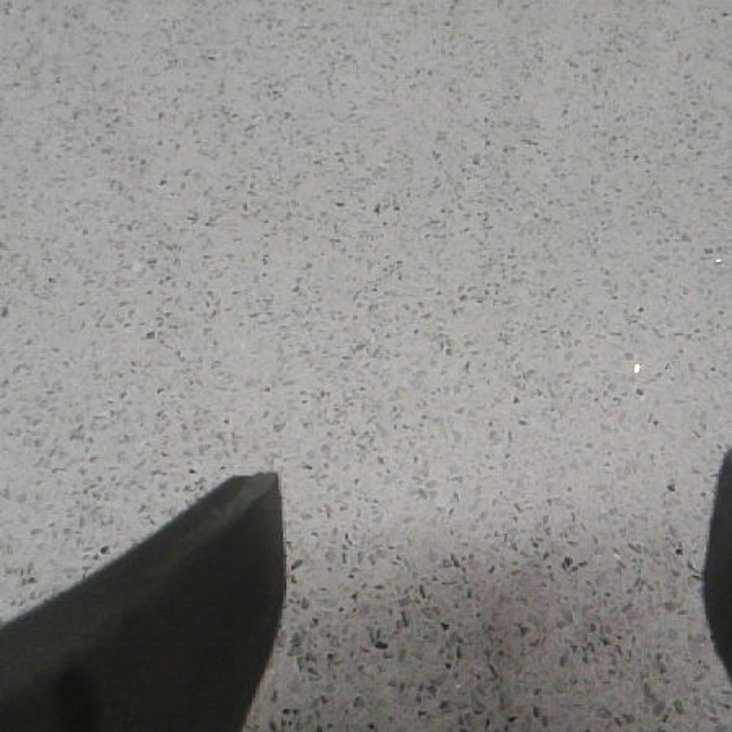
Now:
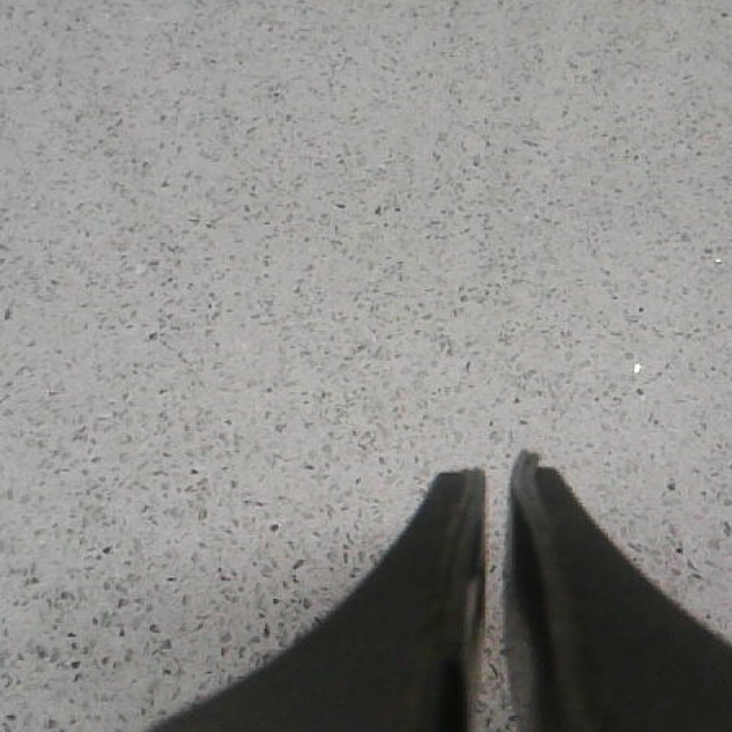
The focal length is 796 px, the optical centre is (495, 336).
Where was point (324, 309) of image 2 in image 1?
[323, 308]
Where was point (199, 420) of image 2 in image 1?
[196, 419]
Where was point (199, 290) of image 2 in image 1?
[197, 288]
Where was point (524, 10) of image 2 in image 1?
[524, 8]
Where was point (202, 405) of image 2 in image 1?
[200, 405]
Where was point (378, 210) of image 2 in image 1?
[377, 209]
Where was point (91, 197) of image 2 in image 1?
[89, 195]
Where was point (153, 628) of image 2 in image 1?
hidden
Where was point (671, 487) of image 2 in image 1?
[670, 487]
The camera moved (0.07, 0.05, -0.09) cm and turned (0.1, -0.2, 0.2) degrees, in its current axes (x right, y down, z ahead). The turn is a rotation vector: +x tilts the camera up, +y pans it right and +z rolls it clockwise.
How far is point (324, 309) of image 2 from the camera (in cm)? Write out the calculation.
Same point in image 1: (323, 308)
Lens distortion: small
With the camera's turn undone = (323, 308) rotated by (-0.1, 0.2, -0.2) degrees = (326, 310)
Disparity in x = 326 - 324 = 2 px, too small to triangulate
Depth by eye ≈ 27.2 cm
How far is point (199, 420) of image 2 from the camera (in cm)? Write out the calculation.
Same point in image 1: (196, 419)
Lens distortion: small
With the camera's turn undone = (196, 419) rotated by (-0.1, 0.2, -0.2) degrees = (199, 421)
Disparity in y = 421 - 420 = 1 px, too small to triangulate
Depth by eye ≈ 24.9 cm
